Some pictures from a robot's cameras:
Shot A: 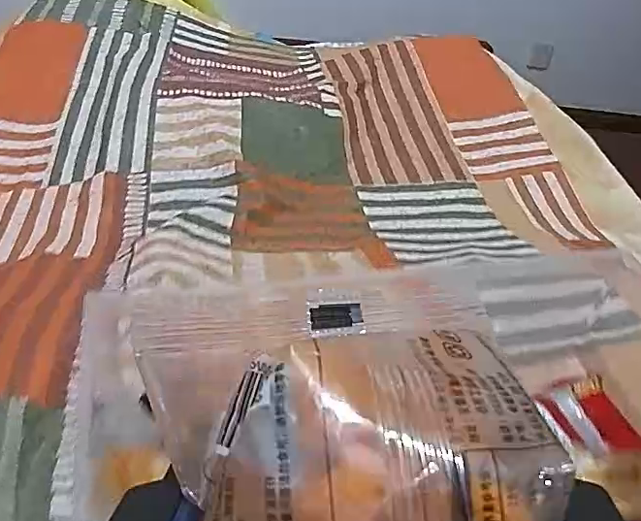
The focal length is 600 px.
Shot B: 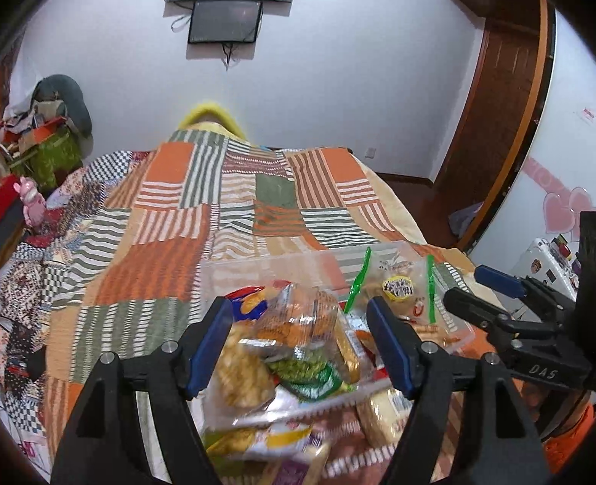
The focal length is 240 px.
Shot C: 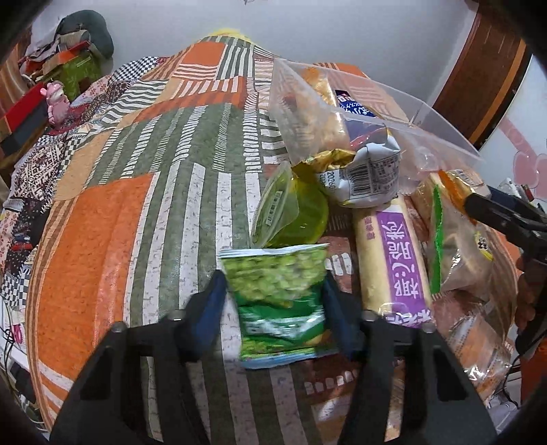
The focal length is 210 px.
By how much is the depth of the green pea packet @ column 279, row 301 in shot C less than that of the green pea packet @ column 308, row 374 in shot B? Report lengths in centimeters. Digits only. 7.1
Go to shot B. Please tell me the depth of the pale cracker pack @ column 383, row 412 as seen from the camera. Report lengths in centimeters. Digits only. 15.2
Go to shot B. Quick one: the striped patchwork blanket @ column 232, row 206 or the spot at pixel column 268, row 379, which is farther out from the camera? striped patchwork blanket @ column 232, row 206
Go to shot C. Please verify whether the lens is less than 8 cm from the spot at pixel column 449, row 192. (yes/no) no
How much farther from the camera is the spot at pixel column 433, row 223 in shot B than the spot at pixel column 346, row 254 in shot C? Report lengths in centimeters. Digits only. 154.0
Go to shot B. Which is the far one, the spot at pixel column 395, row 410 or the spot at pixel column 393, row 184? spot at pixel column 393, row 184
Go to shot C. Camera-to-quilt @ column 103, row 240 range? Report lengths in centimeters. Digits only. 12.5
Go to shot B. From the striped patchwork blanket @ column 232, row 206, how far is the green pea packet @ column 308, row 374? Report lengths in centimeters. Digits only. 40.4
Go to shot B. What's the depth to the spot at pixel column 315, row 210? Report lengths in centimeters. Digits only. 56.0
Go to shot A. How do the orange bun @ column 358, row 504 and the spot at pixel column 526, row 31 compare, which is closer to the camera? orange bun @ column 358, row 504
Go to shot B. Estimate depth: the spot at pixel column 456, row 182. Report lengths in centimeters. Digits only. 179.3
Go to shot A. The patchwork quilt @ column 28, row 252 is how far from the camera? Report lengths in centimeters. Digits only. 41.9
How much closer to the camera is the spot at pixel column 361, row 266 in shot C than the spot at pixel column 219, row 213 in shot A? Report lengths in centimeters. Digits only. 34.2
